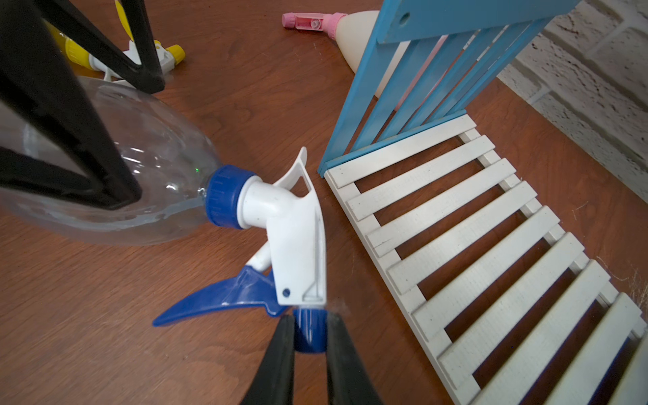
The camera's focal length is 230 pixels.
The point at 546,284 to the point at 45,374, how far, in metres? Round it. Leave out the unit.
0.39
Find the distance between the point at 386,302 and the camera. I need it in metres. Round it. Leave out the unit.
0.19
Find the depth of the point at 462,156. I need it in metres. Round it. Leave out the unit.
0.27
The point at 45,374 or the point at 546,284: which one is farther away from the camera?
point at 546,284
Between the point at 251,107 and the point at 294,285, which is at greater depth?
point at 251,107
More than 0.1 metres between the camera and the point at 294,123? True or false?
True
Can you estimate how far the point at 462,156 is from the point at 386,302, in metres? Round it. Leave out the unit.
0.19
